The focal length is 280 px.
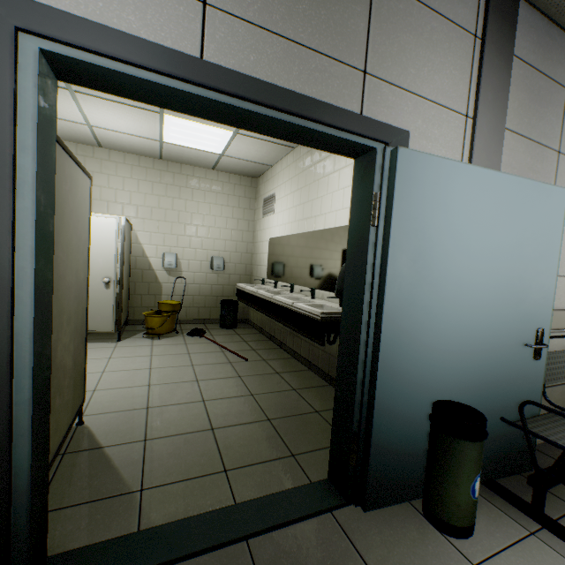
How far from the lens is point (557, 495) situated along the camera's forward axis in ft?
6.14

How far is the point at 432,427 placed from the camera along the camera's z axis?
5.31ft

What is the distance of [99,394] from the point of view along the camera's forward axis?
2.78 meters

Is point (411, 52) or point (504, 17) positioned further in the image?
point (504, 17)

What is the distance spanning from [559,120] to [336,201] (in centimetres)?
197

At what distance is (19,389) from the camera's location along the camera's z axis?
101cm

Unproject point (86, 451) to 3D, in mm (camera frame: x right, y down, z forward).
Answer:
(-1365, 1180, 1972)

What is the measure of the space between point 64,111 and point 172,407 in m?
4.24

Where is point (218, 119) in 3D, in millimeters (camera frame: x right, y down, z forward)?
(-307, -781, 1354)

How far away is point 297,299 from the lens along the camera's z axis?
3.80m

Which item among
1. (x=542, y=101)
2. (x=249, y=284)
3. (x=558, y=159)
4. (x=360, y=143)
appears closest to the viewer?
(x=360, y=143)

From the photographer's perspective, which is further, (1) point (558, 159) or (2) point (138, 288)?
(2) point (138, 288)

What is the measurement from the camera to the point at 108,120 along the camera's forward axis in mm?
4070

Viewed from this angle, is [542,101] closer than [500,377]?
No

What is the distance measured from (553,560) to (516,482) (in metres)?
0.60

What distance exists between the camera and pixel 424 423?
169cm

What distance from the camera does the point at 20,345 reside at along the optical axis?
3.28 feet

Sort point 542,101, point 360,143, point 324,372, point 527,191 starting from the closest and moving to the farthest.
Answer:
point 360,143 < point 527,191 < point 542,101 < point 324,372

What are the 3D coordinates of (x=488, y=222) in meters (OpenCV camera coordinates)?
(1.26, -0.37, 1.73)

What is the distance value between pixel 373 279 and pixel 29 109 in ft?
5.24

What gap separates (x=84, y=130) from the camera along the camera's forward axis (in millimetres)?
4453

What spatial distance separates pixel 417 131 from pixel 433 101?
9.2 inches

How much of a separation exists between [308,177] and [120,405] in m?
3.61
